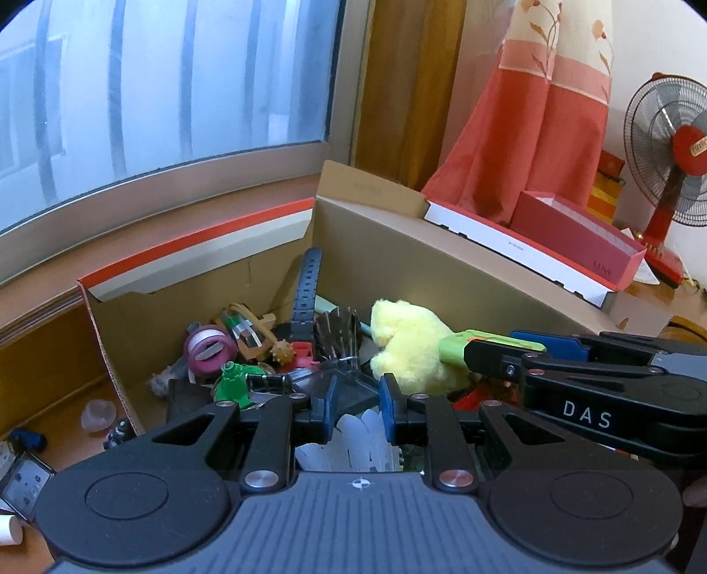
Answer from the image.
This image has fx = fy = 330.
Query: Distance of the surface at (383, 91) from the lens? (in cm) Format: JSON
Result: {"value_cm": 44}
Query: Relative to the spiked brown ball located at (283, 352), how far back does the red curtain located at (530, 124) sit? (in cm) Format: JSON
Result: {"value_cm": 27}
Query: Which of the cardboard box located at (398, 247) and the pink tape roll located at (210, 349) is at the front, depth-wise? Format: JSON
Result: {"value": "pink tape roll"}
Query: Need to know the nearer one: the yellow plush toy located at (411, 345) or the black watch strap located at (307, 300). Format: JSON
Result: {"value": "yellow plush toy"}
Query: Judge whether the dark shuttlecock located at (338, 334) lies more than 62 centimeters away from the camera. Format: JSON
Result: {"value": false}
